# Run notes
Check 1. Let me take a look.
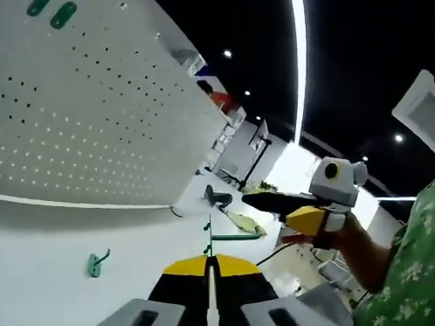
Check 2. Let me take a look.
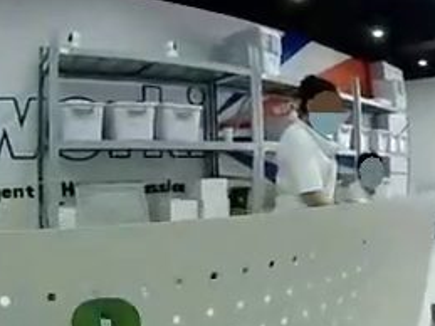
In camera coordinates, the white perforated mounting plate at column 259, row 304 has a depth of 24.9 cm.
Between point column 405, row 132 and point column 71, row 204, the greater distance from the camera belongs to point column 405, row 132.
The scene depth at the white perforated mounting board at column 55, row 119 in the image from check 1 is 20.4 cm.
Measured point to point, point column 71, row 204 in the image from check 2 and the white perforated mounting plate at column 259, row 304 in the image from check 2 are 239.1 cm apart.
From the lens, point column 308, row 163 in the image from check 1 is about 532.6 cm away.
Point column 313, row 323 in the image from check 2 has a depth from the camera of 29.0 cm.
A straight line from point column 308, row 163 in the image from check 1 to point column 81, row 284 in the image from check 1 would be 599.2 cm long.
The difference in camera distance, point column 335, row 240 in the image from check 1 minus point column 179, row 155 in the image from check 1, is -30.5 cm.
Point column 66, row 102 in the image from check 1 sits 20.8 cm from the camera.
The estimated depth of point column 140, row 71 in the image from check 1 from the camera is 29.2 cm.
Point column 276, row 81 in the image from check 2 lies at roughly 295.2 cm from the camera.
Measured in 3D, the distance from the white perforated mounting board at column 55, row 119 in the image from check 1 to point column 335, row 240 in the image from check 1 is 48.2 cm.
